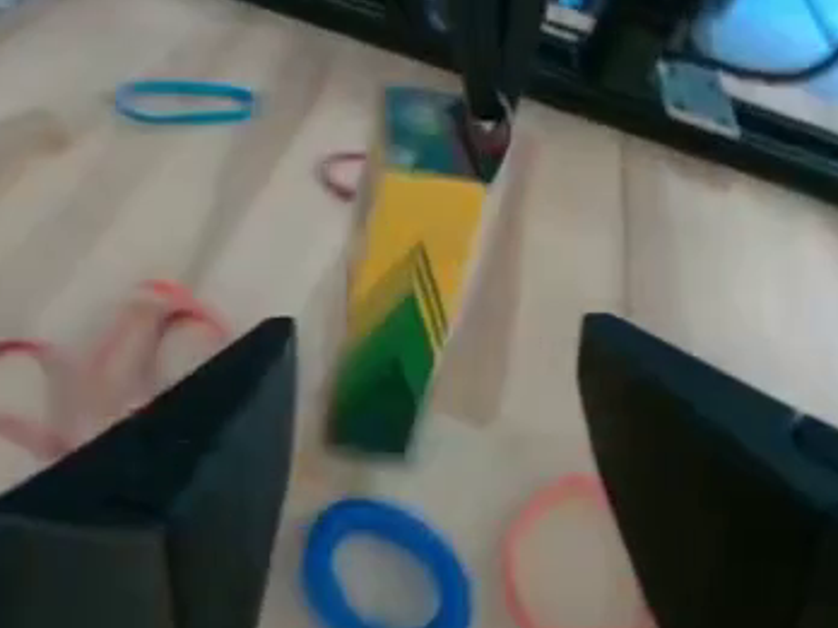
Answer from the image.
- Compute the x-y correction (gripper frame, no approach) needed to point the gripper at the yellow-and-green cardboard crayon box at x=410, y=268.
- 0.003 m to the left; 0.028 m down
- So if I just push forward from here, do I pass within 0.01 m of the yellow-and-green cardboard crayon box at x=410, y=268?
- no
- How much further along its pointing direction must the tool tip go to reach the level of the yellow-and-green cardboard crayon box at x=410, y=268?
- about 0.098 m
